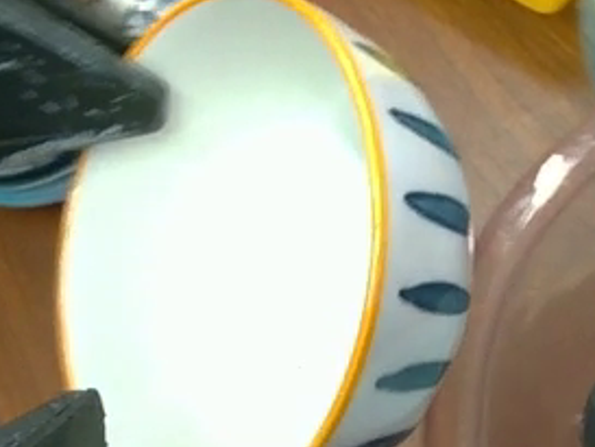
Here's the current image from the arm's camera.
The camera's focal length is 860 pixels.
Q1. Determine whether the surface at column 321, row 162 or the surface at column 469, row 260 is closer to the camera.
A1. The surface at column 469, row 260.

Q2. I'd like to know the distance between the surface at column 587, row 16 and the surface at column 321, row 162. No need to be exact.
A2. 168 mm.

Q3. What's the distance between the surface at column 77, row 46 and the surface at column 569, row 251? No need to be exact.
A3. 126 mm.

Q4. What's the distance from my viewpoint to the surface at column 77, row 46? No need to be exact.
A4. 197 mm.

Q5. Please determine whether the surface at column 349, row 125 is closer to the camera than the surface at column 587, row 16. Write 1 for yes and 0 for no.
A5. 1

